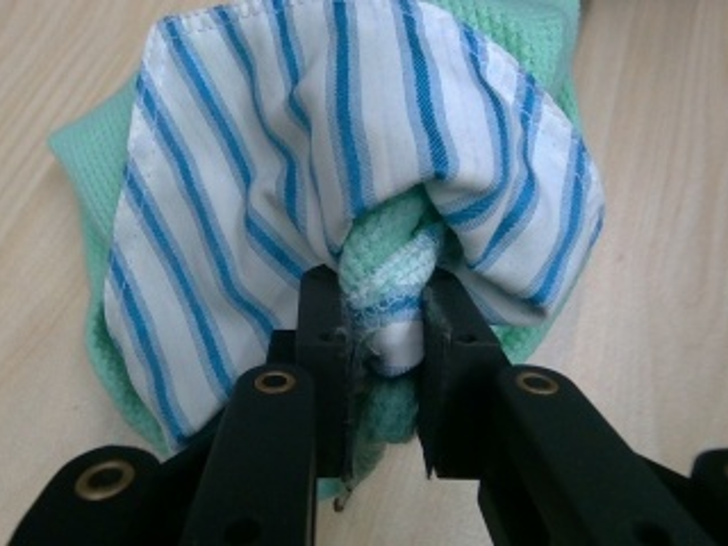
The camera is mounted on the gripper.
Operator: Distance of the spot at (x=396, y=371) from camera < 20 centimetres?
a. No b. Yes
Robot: b.
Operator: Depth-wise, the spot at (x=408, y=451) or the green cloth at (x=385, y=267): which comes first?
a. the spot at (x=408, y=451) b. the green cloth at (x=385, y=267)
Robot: b.
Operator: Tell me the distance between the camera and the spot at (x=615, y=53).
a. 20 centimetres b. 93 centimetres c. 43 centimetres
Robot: a.
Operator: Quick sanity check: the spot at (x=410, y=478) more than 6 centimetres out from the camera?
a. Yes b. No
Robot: a.
